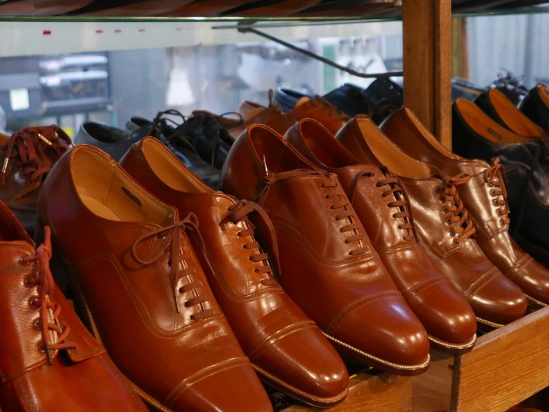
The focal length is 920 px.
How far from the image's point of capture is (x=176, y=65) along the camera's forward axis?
2220mm

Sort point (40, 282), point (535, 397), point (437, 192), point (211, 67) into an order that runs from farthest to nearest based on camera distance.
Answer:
1. point (211, 67)
2. point (535, 397)
3. point (437, 192)
4. point (40, 282)

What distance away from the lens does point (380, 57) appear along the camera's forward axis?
2264 mm

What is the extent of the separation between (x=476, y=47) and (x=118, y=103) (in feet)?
3.51

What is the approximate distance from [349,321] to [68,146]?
0.44 m

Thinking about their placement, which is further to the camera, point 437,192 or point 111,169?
point 437,192

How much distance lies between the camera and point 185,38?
7.16 ft

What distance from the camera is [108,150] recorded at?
1.40 m

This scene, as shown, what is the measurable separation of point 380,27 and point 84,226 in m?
1.34

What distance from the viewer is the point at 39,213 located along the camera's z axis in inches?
44.1

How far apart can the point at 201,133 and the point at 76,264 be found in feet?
1.70

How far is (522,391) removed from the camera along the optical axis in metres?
1.31

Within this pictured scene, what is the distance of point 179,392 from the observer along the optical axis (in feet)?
3.12

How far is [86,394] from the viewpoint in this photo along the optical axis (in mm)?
892

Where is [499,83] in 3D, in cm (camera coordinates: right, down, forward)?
(52, -29, 211)

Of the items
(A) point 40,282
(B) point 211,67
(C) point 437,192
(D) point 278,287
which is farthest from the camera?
(B) point 211,67

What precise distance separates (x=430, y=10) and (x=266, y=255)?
643mm

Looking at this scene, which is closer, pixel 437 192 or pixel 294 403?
pixel 294 403

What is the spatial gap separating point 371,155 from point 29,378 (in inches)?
27.2

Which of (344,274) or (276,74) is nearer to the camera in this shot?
(344,274)

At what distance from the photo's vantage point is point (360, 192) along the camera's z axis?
1259 mm

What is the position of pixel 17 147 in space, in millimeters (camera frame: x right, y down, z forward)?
(-328, -74, 1234)

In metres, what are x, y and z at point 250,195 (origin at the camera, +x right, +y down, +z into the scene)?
(-0.03, -0.01, 1.26)
